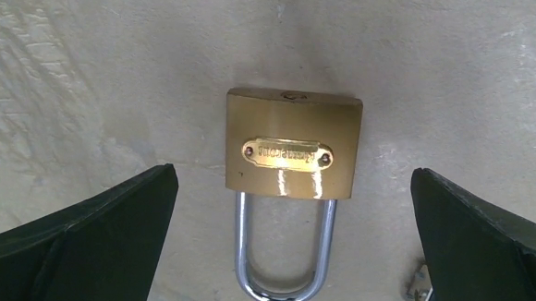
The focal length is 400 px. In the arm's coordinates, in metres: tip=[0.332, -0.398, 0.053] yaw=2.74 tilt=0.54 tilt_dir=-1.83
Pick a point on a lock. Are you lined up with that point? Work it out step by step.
Lock: pixel (292, 129)
Going straight down, the gripper lands at: (298, 156)
Offset right in the image ≈ -0.002 m
Offset up in the image ≈ 0.011 m
Image right, in the arm's axes = (cos(yaw), sin(yaw)) = (cos(2.74), sin(2.74)) = (-0.920, 0.391)
Image up, in the arm's axes = (-sin(yaw), cos(yaw)) = (-0.391, -0.920)
Move = offset right · image right + offset up · image up = -0.002 · (-0.920, 0.391) + 0.011 · (-0.391, -0.920) = (-0.002, -0.011) m
Goal = tip + move = (0.332, -0.398) + (-0.002, -0.011) = (0.330, -0.409) m
Distance to move = √((-0.002)² + (-0.011)²) = 0.011 m
Lined up (within 0.02 m)? 0.011 < 0.02, so yes
